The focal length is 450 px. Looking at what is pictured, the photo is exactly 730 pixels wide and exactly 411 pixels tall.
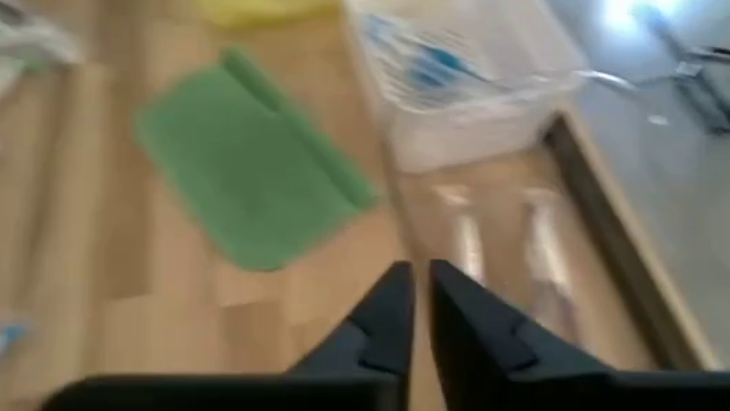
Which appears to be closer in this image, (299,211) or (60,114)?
(299,211)

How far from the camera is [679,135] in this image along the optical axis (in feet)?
4.92

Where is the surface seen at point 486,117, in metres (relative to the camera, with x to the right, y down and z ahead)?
(0.081, -0.059, 0.297)

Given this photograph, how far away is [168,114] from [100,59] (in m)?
0.10

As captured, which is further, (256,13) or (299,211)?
(256,13)

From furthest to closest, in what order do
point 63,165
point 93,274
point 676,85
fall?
point 676,85 > point 63,165 > point 93,274

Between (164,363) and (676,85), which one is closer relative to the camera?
(164,363)

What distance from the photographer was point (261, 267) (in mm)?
314

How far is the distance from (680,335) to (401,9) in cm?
35.1

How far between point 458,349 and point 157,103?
37.3 cm

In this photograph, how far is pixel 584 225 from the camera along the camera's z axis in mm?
337

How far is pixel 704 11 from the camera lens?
183.0 centimetres

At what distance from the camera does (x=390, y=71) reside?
40.2cm

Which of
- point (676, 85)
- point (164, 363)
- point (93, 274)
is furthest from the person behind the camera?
point (676, 85)

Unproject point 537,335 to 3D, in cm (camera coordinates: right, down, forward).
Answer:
(2.6, 1.9, 6.6)

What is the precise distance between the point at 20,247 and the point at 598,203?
41.6cm

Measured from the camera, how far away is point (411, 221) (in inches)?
13.24

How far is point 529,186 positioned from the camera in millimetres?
353

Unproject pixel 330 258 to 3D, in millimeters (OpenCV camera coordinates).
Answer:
(-24, 38, 320)

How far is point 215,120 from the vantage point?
1.202 ft

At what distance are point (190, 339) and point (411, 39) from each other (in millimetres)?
302

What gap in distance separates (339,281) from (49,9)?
0.39 meters

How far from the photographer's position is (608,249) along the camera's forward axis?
321mm
